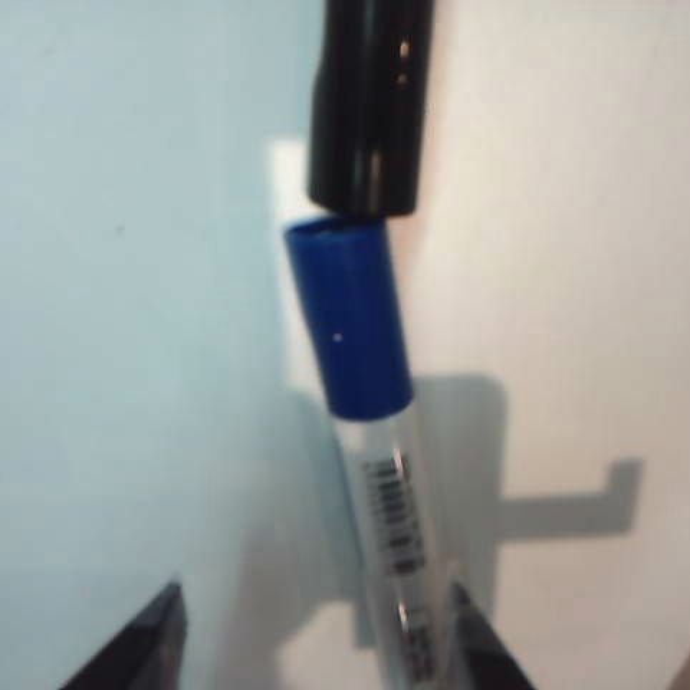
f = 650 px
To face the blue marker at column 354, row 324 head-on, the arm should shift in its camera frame up.
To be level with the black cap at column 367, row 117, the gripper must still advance 3.1 centimeters.
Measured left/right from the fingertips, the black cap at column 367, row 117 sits 0.7 centimeters right.
